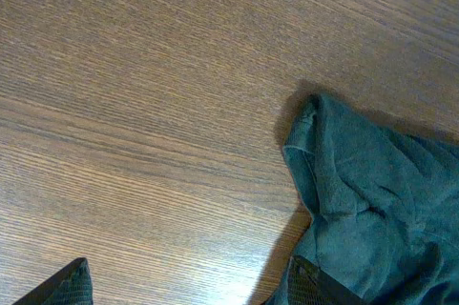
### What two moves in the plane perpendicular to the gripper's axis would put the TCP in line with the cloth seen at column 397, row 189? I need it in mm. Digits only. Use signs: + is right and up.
[180, -66]

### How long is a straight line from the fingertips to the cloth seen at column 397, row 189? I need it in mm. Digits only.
251

